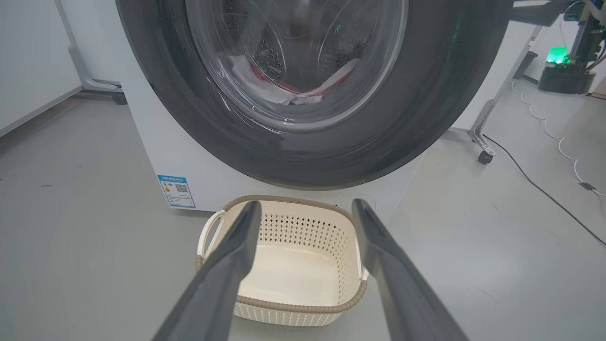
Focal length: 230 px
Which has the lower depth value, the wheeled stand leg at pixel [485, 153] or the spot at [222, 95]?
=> the spot at [222, 95]
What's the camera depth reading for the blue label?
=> about 50.8 centimetres
